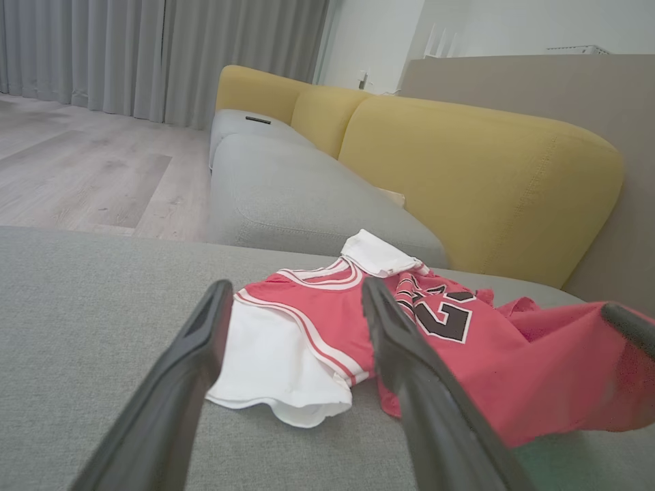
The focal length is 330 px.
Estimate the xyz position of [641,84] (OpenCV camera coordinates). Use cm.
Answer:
(75.4, -38.6, 84.4)

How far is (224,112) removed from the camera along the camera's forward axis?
232.9 centimetres

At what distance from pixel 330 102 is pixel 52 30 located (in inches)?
111.51

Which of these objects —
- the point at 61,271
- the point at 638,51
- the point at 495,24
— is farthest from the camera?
the point at 495,24

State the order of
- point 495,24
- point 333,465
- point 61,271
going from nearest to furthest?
point 333,465 < point 61,271 < point 495,24

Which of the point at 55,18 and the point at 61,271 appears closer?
the point at 61,271

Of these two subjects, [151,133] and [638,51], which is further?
[151,133]

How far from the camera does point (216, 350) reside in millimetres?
80

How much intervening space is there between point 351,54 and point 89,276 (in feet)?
9.262

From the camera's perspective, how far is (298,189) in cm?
84.7

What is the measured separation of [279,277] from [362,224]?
44.5 cm

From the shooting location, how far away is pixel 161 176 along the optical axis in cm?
176.9

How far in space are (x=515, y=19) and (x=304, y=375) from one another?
6.333 feet

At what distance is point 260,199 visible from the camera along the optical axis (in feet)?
2.470

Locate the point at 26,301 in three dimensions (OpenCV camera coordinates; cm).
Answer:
(-25.8, 4.8, 25.5)

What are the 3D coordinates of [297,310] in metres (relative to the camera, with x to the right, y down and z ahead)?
(-0.030, 0.063, 0.318)

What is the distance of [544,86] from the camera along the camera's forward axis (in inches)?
43.24

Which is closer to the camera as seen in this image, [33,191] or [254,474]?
[254,474]

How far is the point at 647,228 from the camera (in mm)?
795

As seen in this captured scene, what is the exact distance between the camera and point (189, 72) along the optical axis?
3.230m

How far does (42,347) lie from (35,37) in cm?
399.2

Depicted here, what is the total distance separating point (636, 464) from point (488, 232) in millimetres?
590

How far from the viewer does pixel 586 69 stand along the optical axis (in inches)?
38.59
